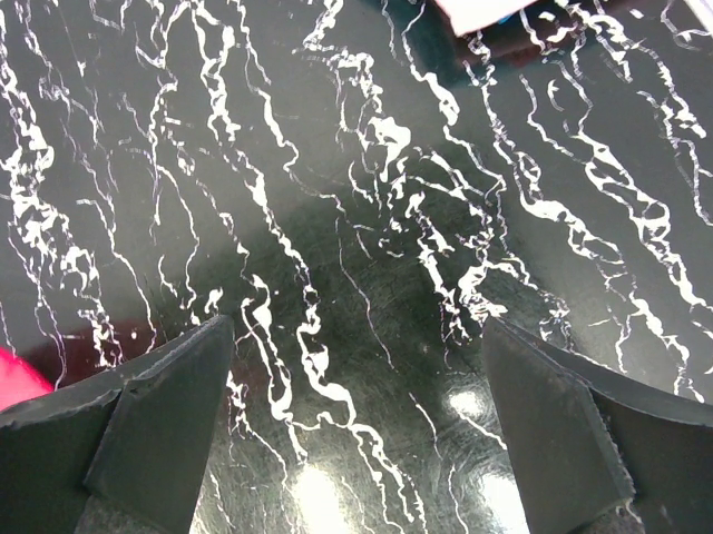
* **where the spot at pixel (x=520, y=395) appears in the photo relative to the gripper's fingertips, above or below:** Below.
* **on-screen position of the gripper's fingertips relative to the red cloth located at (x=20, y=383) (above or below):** Above.
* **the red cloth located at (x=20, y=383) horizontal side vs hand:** Left.
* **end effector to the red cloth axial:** 9.0 cm.
